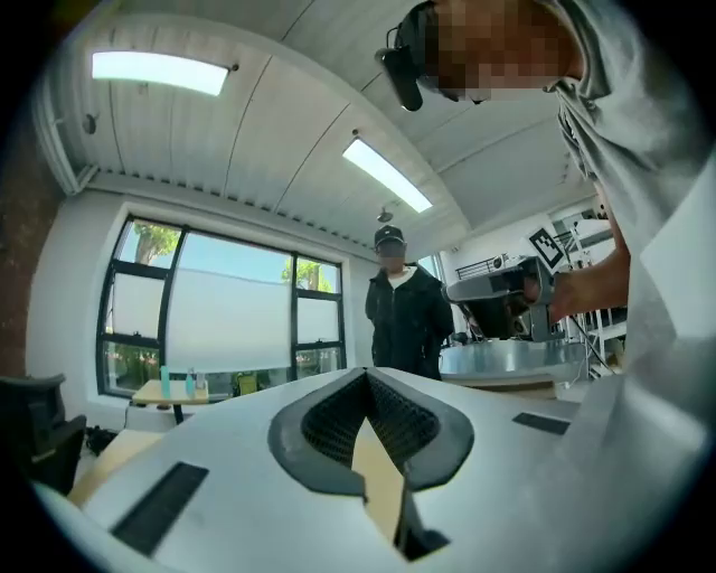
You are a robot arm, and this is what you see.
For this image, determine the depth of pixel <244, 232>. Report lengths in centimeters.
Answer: ~201.6 cm
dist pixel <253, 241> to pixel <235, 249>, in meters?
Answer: ~0.294 m
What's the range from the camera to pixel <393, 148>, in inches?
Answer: ~55.9 in
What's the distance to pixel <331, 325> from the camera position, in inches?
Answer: ~115.5 in
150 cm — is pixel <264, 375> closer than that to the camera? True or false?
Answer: false
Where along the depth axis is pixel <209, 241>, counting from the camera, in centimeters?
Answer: ~183.5 cm
